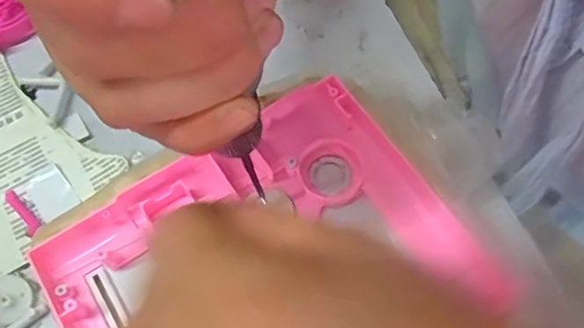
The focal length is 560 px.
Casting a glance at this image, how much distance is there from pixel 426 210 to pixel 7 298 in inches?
7.98

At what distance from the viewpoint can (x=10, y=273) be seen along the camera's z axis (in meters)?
0.279

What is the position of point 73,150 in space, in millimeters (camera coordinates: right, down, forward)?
(-118, -8, 304)

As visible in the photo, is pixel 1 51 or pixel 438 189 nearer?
pixel 438 189

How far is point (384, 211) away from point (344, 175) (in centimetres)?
2.6

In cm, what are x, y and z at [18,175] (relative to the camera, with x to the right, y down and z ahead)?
(-14.6, 0.6, 30.2)

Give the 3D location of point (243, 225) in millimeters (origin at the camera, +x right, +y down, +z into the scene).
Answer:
(-16, 20, 185)

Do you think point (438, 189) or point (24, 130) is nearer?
point (438, 189)

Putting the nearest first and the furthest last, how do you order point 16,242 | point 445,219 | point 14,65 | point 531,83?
point 531,83, point 445,219, point 16,242, point 14,65

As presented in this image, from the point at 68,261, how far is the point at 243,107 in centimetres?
14.0

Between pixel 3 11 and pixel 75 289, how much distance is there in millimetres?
188

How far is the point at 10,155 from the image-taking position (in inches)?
12.09

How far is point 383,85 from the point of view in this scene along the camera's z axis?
0.317m

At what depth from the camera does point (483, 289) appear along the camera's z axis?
9.34 inches

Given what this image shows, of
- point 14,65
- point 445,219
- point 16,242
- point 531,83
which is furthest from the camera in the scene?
point 14,65

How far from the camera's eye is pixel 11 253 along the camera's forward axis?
0.284m

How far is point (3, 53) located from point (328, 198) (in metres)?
0.221

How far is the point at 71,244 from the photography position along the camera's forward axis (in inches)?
9.75

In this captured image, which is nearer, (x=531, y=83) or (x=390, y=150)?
(x=531, y=83)

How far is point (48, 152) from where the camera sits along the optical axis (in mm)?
306

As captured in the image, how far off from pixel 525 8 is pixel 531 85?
3.9 cm

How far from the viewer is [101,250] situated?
0.250 meters

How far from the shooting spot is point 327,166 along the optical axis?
273 millimetres
